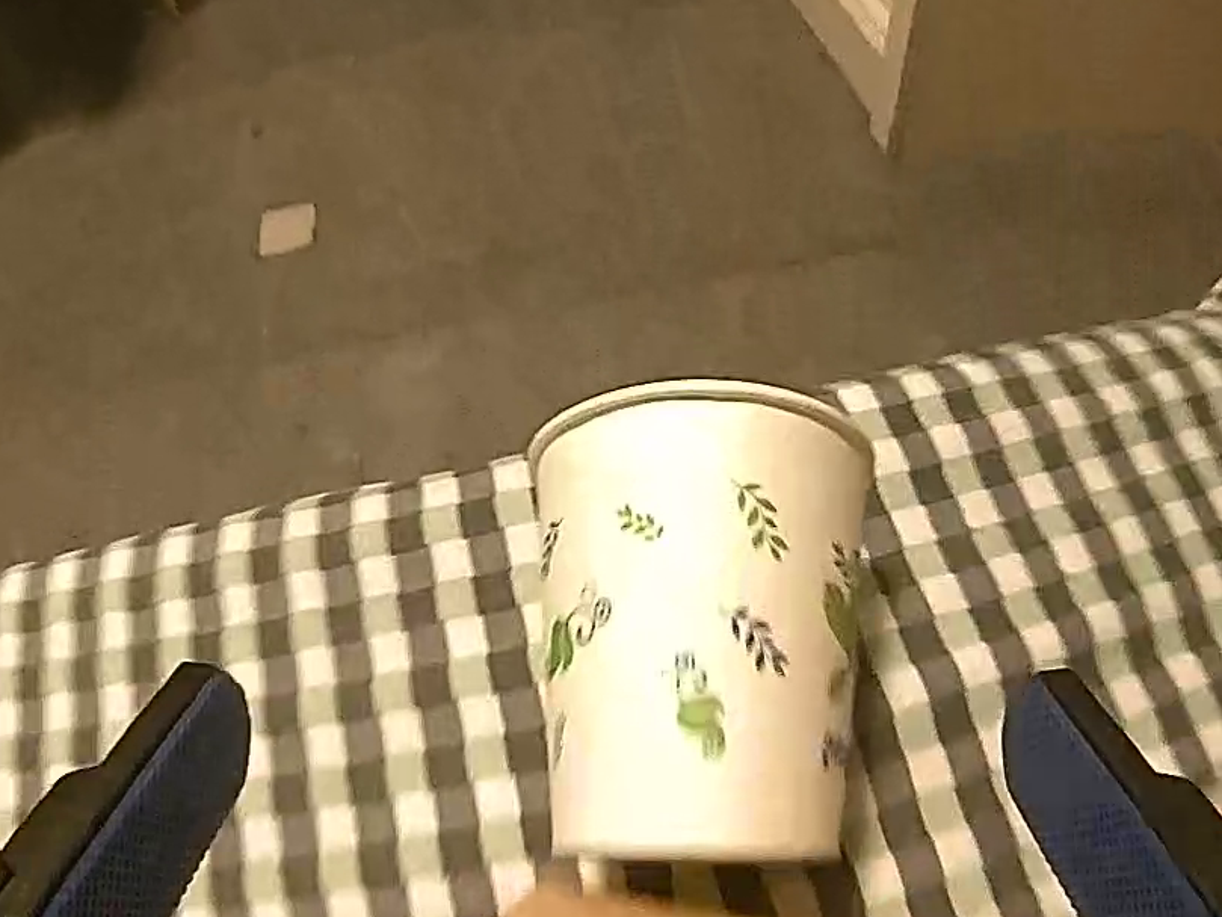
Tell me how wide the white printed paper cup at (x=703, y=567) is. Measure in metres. Maybe 0.057 metres.
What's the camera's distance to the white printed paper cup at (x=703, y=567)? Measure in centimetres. 15.3 centimetres or so.
